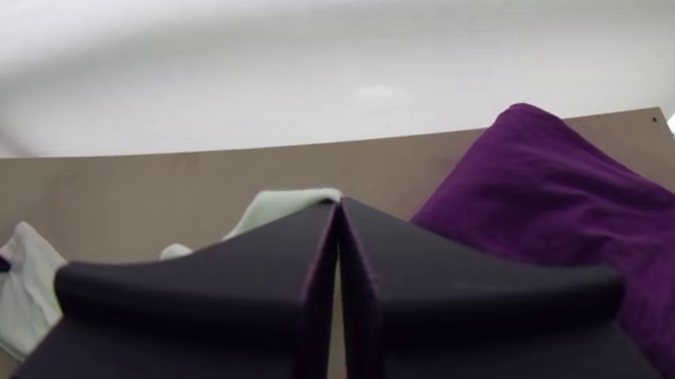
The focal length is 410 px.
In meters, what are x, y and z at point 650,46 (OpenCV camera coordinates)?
(0.461, -0.180, 0.436)

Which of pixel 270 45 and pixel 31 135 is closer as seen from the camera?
pixel 270 45

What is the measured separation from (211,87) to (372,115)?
213 millimetres

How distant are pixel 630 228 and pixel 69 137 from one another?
0.746m

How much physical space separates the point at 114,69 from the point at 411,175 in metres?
0.382

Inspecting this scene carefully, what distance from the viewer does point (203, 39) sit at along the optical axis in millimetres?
408

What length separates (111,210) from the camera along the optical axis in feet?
1.486

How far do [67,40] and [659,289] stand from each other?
2.129 feet

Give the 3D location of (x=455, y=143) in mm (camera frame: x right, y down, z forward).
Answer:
(131, -48, 436)

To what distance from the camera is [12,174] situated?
1.654ft

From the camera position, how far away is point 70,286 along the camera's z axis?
0.040 metres

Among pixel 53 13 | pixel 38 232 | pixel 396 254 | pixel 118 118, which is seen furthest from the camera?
pixel 118 118

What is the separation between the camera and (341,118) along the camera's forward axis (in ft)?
1.754

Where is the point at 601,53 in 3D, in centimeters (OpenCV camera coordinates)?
(36.2, -16.6, 44.6)

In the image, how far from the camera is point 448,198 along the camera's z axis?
12.95 inches

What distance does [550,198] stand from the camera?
29.9cm

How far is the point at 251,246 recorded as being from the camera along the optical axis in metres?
0.066

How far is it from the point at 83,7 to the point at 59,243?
0.298 meters

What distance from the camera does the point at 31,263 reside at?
0.425m

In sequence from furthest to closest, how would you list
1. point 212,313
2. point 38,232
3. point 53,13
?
1. point 38,232
2. point 53,13
3. point 212,313

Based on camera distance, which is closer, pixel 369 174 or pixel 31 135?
pixel 369 174

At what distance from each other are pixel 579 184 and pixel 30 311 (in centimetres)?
61.8

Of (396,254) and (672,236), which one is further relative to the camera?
(672,236)
